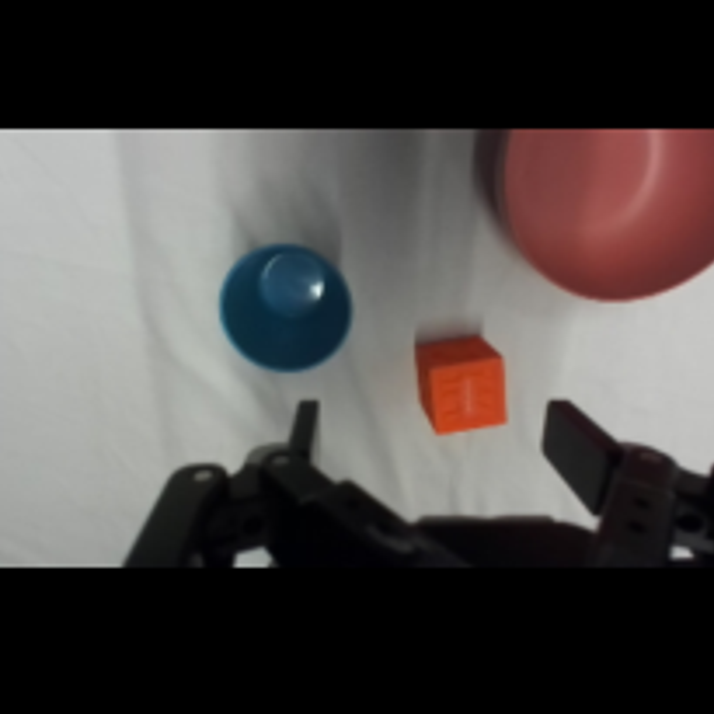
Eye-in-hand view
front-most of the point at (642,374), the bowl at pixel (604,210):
bowl at pixel (604,210)
